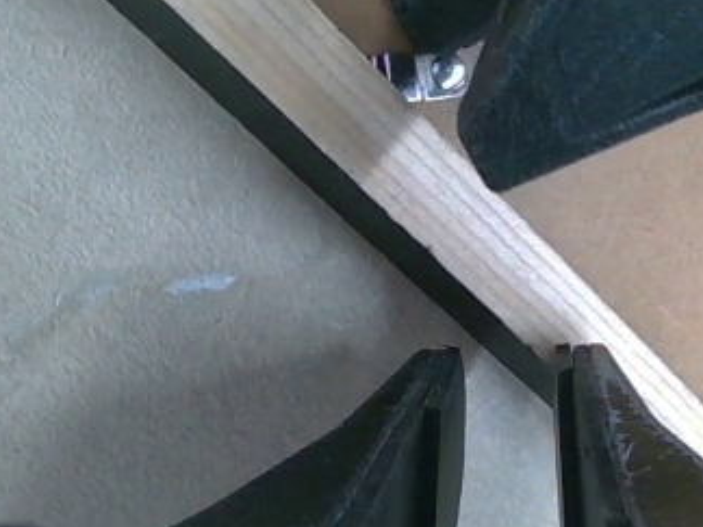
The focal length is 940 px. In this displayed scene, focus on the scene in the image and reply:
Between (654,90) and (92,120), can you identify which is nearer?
(654,90)

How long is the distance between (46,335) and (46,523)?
0.085ft

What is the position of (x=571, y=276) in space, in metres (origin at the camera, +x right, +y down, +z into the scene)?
(0.035, 0.002, 0.145)

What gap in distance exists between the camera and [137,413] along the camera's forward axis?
144mm

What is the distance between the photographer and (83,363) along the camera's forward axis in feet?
0.463

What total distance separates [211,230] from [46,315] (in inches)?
0.96

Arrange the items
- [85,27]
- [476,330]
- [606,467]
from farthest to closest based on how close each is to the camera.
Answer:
[476,330], [85,27], [606,467]

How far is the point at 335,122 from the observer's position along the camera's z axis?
13.0 cm

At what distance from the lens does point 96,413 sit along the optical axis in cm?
14.2

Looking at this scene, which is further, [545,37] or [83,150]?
[83,150]

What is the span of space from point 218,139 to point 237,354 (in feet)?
0.106

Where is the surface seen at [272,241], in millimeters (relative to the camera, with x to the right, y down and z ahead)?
(-11, -3, 149)

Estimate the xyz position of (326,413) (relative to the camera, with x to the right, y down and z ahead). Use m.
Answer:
(-0.003, 0.024, 0.154)

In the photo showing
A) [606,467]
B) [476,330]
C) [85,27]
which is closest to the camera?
[606,467]

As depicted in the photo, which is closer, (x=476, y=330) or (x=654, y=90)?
(x=654, y=90)

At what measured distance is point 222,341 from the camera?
147mm

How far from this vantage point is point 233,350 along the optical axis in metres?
0.148

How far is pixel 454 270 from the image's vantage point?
0.139m

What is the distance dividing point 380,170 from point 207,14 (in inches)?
1.20

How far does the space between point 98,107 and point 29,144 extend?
0.033 ft

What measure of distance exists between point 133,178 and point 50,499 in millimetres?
45

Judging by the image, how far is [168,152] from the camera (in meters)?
0.142

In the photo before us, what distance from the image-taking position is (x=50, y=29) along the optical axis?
13.6 cm
